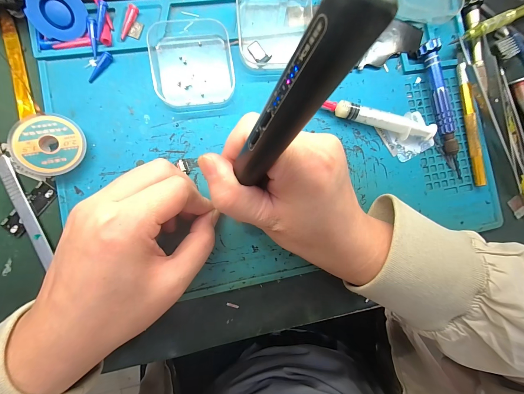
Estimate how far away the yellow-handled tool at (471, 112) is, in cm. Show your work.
Edge pixels: (459, 53), (480, 186)
Physical span parallel to the image plane ~ 12.5 cm
Apparent span = sqrt((480 - 459)**2 + (186 - 53)**2) = 135 px
Focal length ~ 230 px
Depth = focal length * physical span / apparent span = 230 * 12.5 / 135 = 21.3 cm
